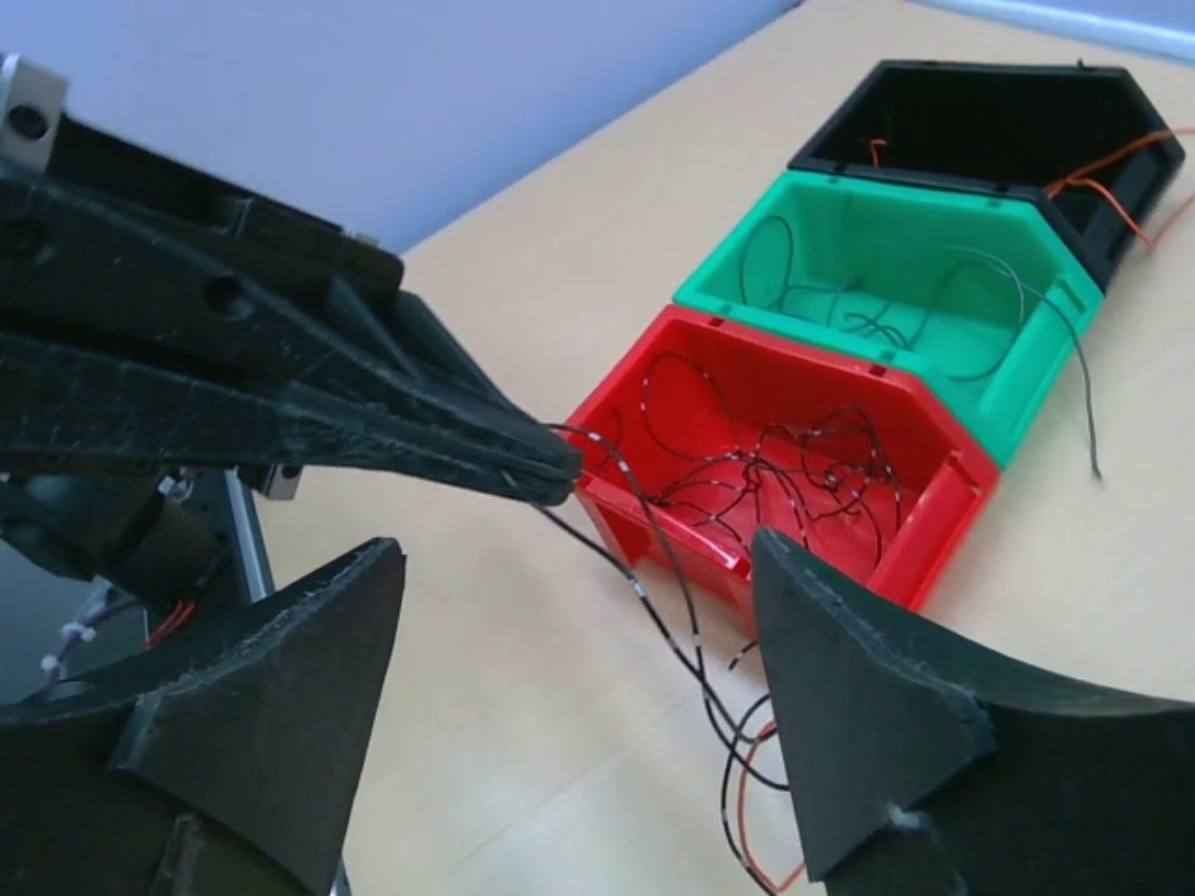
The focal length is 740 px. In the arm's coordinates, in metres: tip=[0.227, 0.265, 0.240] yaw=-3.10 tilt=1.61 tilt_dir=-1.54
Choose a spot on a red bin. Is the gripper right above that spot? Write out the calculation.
Red bin: pixel (943, 490)
Spot straight below the gripper: (751, 837)
Gap right in the picture ~ 0.109 m
Gap up in the picture ~ 0.115 m
Picture right, in the arm's axes = (cos(yaw), sin(yaw)) = (cos(-3.10), sin(-3.10)) = (-0.999, -0.042)
Picture up, in the arm's axes = (-sin(yaw), cos(yaw)) = (0.042, -0.999)
Move = gap right * picture right + gap up * picture up = 0.109 * (-0.999, -0.042) + 0.115 * (0.042, -0.999) = (-0.104, -0.119) m
Goal = tip + move = (0.227, 0.265) + (-0.104, -0.119) = (0.123, 0.146) m
Length of the move = sqrt((-0.104)**2 + (-0.119)**2) = 0.158 m
Lined up (within 0.02 m)? 0.158 >= 0.02, so no
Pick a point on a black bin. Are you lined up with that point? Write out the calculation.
Black bin: pixel (1121, 168)
Spot straight below the gripper: (751, 837)
Gap right in the picture ~ 0.260 m
Gap up in the picture ~ 0.301 m
Picture right, in the arm's axes = (cos(yaw), sin(yaw)) = (cos(-3.10), sin(-3.10)) = (-0.999, -0.042)
Picture up, in the arm's axes = (-sin(yaw), cos(yaw)) = (0.042, -0.999)
Move = gap right * picture right + gap up * picture up = 0.260 * (-0.999, -0.042) + 0.301 * (0.042, -0.999) = (-0.247, -0.312) m
Goal = tip + move = (0.227, 0.265) + (-0.247, -0.312) = (-0.020, -0.047) m
Length of the move = sqrt((-0.247)**2 + (-0.312)**2) = 0.398 m
Lined up (within 0.02 m)? 0.398 >= 0.02, so no
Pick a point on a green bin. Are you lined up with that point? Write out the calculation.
Green bin: pixel (1018, 364)
Spot straight below the gripper: (751, 837)
Gap right in the picture ~ 0.160 m
Gap up in the picture ~ 0.174 m
Picture right, in the arm's axes = (cos(yaw), sin(yaw)) = (cos(-3.10), sin(-3.10)) = (-0.999, -0.042)
Picture up, in the arm's axes = (-sin(yaw), cos(yaw)) = (0.042, -0.999)
Move = gap right * picture right + gap up * picture up = 0.160 * (-0.999, -0.042) + 0.174 * (0.042, -0.999) = (-0.153, -0.181) m
Goal = tip + move = (0.227, 0.265) + (-0.153, -0.181) = (0.074, 0.084) m
Length of the move = sqrt((-0.153)**2 + (-0.181)**2) = 0.237 m
Lined up (within 0.02 m)? 0.237 >= 0.02, so no
